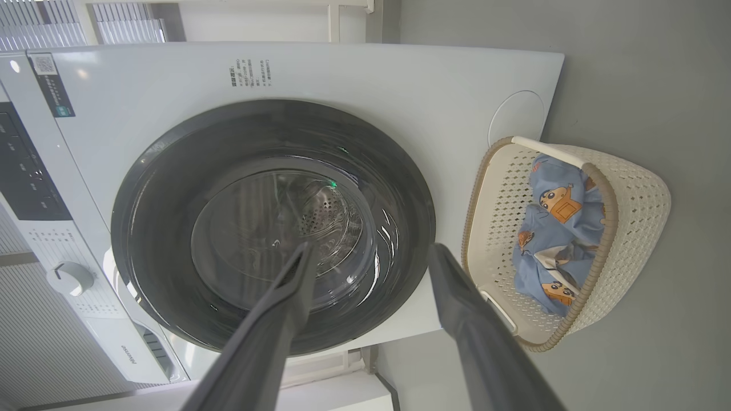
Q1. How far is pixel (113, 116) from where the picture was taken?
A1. Pixel (113, 116) sits about 32.0 centimeters away.

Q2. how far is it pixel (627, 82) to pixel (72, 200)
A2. 75.5 centimeters

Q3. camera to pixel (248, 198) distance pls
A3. Around 44.1 centimeters.

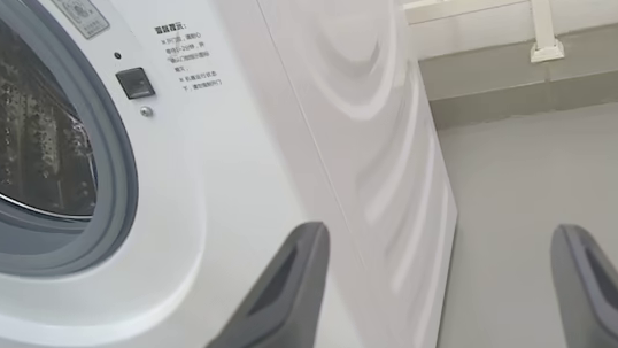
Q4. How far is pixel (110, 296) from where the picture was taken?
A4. Pixel (110, 296) sits about 59.6 centimeters away.

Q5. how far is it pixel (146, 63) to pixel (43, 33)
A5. 7.7 centimeters

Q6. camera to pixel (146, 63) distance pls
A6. Around 43.1 centimeters.

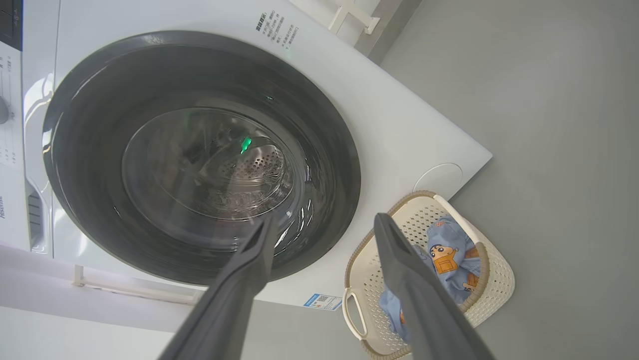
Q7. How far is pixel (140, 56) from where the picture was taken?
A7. Pixel (140, 56) sits about 27.5 centimeters away.

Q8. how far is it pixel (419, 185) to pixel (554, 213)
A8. 21.8 centimeters

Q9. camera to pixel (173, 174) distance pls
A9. Around 43.6 centimeters.

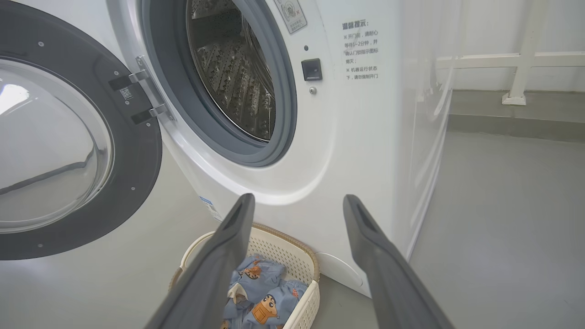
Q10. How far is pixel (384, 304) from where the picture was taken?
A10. Pixel (384, 304) sits about 6.5 centimeters away.

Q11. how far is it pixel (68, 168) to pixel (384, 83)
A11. 57.6 centimeters

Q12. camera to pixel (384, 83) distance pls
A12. Around 19.4 centimeters.

